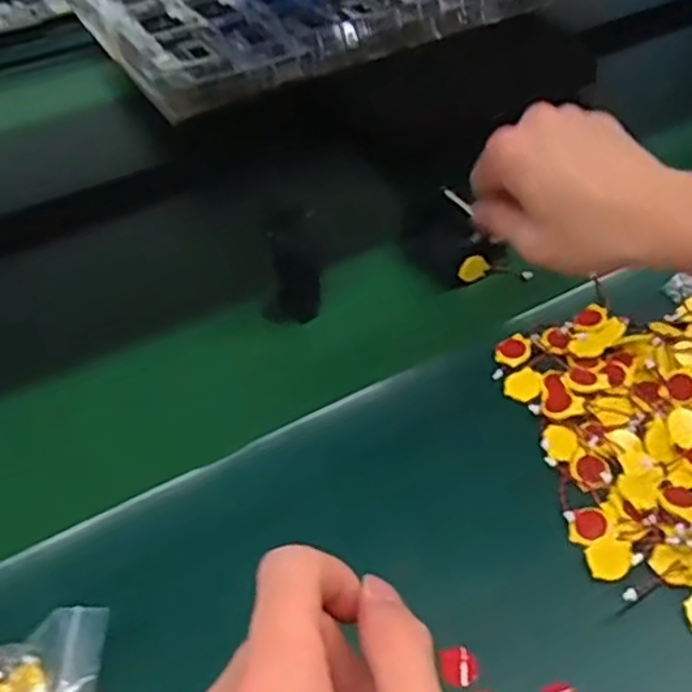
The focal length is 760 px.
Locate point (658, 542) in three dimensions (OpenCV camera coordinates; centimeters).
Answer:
(15.1, 9.5, 36.4)

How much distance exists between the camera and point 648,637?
340mm

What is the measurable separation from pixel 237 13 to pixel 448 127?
0.807 feet

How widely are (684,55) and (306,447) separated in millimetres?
792

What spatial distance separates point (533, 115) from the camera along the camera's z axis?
14.56 inches

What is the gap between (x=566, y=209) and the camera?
14.12 inches

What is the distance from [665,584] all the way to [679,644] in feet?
0.090

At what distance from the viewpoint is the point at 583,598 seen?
354 mm

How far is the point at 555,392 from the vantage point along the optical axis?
43.1cm

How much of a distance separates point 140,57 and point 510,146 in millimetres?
427

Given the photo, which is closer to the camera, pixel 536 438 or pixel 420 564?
pixel 420 564

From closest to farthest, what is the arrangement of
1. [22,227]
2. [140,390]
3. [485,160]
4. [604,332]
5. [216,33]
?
[485,160], [604,332], [140,390], [216,33], [22,227]

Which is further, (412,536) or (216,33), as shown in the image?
(216,33)

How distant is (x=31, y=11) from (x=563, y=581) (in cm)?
90.2

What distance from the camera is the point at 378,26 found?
2.289 ft

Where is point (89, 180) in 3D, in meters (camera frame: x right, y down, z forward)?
(-0.283, -0.183, 0.849)

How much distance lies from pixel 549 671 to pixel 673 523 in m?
0.095

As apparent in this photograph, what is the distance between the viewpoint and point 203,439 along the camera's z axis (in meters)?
0.607

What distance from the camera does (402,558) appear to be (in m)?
0.378

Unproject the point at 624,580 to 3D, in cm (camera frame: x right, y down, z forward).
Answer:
(13.1, 11.0, 35.7)

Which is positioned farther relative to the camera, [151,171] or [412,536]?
[151,171]

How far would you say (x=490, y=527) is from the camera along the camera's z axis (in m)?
0.384

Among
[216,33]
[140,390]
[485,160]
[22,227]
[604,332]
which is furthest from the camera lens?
[22,227]
